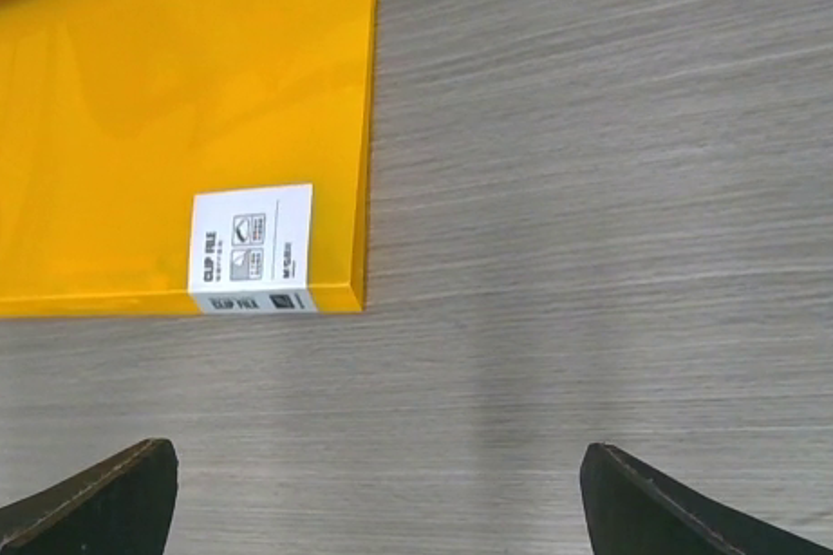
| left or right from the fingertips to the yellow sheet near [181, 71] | Left. |
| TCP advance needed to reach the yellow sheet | 297 mm. |
